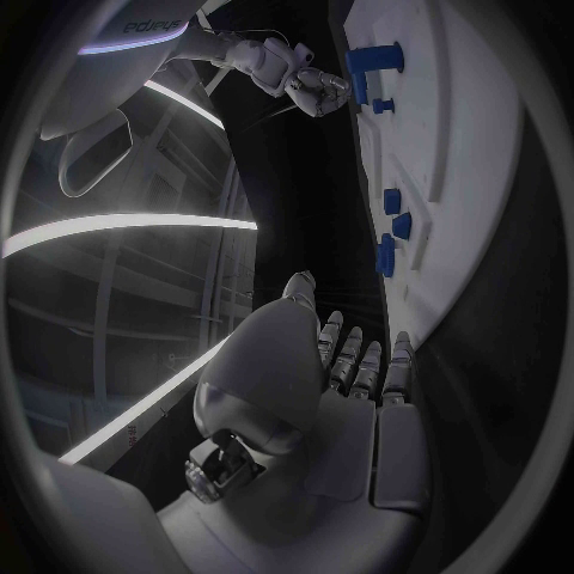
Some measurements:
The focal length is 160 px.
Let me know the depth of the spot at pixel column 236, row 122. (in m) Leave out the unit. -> 1.168
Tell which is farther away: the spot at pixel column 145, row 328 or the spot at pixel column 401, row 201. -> spot at pixel column 145, row 328
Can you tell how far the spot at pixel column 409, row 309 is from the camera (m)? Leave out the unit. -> 0.149
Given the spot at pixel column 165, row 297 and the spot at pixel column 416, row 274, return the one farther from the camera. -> spot at pixel column 165, row 297
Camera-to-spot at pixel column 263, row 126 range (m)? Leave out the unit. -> 1.125
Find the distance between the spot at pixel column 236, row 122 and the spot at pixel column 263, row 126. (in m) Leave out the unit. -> 0.303
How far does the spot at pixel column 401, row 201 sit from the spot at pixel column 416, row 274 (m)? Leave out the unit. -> 0.060
